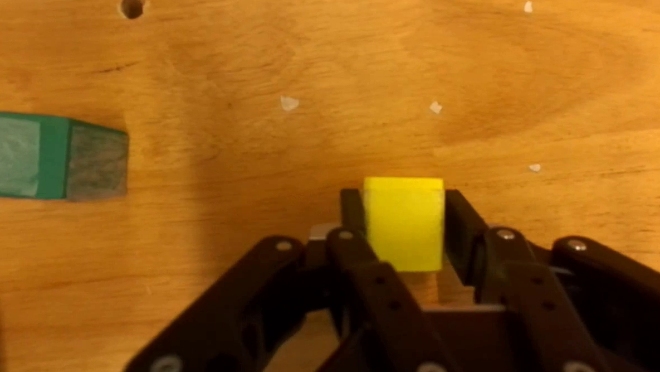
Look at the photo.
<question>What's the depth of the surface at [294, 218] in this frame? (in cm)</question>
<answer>18.4 cm.</answer>
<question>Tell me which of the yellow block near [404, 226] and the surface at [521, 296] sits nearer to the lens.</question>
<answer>The surface at [521, 296].</answer>
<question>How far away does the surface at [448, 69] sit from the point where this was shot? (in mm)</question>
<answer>185 mm.</answer>
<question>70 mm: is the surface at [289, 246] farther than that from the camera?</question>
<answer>Yes.</answer>
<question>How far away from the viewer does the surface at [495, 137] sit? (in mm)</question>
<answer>185 mm.</answer>
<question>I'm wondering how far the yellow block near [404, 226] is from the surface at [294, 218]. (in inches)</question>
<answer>2.1 in.</answer>
